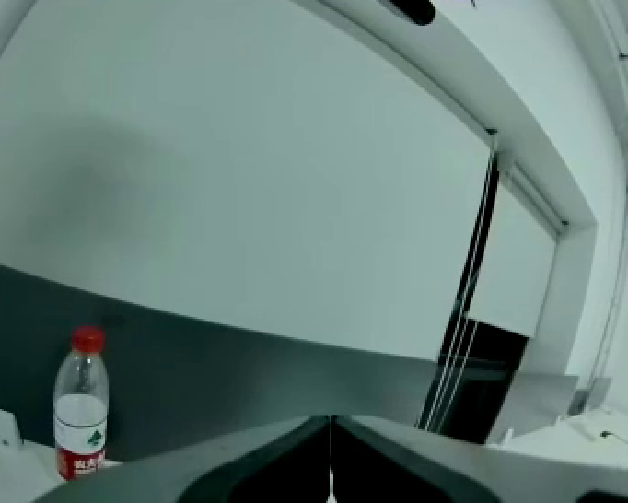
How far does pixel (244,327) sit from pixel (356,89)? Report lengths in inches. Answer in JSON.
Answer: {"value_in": 22.4}
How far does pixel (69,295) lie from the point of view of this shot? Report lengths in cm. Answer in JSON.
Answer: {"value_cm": 25.5}
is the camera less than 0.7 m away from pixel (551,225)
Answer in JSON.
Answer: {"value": false}
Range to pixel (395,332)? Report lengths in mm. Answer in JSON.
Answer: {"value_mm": 701}
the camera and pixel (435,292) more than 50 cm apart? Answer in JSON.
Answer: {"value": true}
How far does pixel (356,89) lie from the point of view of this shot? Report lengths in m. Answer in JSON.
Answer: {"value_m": 0.583}
